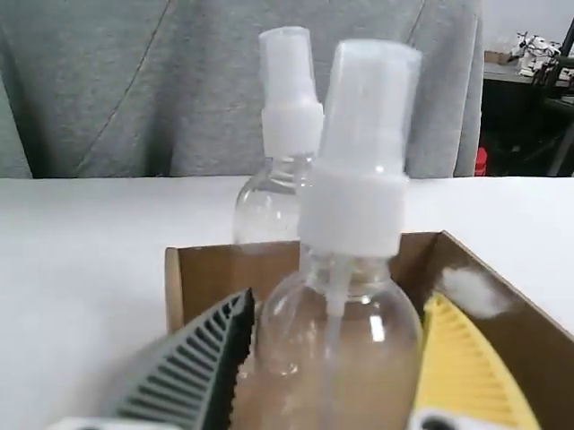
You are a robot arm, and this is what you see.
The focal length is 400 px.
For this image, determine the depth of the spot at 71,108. 32.3 cm.
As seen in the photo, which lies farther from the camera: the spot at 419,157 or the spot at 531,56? The spot at 531,56.
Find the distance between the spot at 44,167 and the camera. 35.0 cm.
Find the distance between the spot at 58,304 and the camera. 21.7 cm.
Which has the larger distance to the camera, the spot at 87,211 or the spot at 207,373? The spot at 87,211.
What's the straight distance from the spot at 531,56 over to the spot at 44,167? 178.1 cm.
